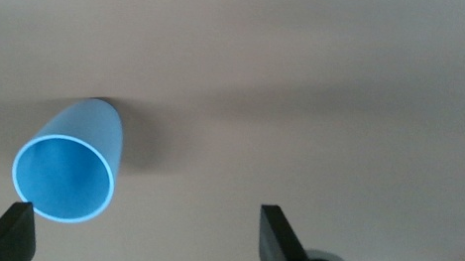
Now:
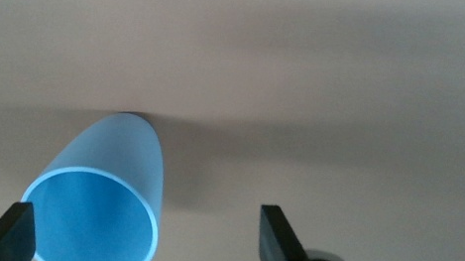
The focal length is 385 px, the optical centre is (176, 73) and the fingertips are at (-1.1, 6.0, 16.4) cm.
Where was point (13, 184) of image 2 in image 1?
[6, 159]
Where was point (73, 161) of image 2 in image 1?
[52, 132]
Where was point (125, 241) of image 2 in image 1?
[93, 189]
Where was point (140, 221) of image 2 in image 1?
[104, 175]
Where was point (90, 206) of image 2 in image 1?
[68, 166]
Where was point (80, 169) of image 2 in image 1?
[58, 136]
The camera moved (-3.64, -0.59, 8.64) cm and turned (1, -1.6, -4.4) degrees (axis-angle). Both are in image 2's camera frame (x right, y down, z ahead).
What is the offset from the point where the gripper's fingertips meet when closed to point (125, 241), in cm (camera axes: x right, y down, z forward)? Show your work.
In image 1: (93, 189)
Lens distortion: small
With the camera's turn undone = (93, 189) rotated by (-1, 1.6, 4.4) degrees = (95, 189)
Disparity in y = 189 − 241 = -52 px
Pixels from centre = 189 − 73 = 116 px
Depth = (focal length × move down − pixels from centre × move ahead) ÷ disparity = (385 × (-0.59) − 116 × 8.64) ÷ (-52) = (-227.15 − 1002.24) ÷ (-52) = -1229.39 ÷ (-52) = 23.6 cm
Right of the camera = (x − centre x) × depth ÷ focal length = (125 − 176) × 23.6 ÷ 385 = -3.1 cm
Down from the camera = (y − centre y) × depth ÷ focal length = (241 − 73) × 23.6 ÷ 385 = 10.3 cm
From the fingertips = (right, down, depth) − fingertips = (-3.1, 10.3, 23.6) − (-1.1, 6.0, 16.4) = (-2.0, 4.3, 7.2) cm
Is that point where the fingertips would close? no
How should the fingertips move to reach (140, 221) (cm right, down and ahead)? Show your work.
In image 1: (104, 175)
Lens distortion: small
With the camera's turn undone = (104, 175) rotated by (-1, 1.6, 4.4) degrees = (107, 176)
Disparity in y = 176 − 221 = -45 px
Pixels from centre = 176 − 73 = 103 px
Depth = (focal length × move down − pixels from centre × move ahead) ÷ disparity = (385 × (-0.59) − 103 × 8.64) ÷ (-45) = (-227.15 − 889.92) ÷ (-45) = -1117.07 ÷ (-45) = 24.8 cm
Right of the camera = (x − centre x) × depth ÷ focal length = (140 − 176) × 24.8 ÷ 385 = -2.3 cm
Down from the camera = (y − centre y) × depth ÷ focal length = (221 − 73) × 24.8 ÷ 385 = 9.5 cm
From the fingertips = (right, down, depth) − fingertips = (-2.3, 9.5, 24.8) − (-1.1, 6.0, 16.4) = (-1.2, 3.5, 8.4) cm
Is that point where the fingertips would close? no
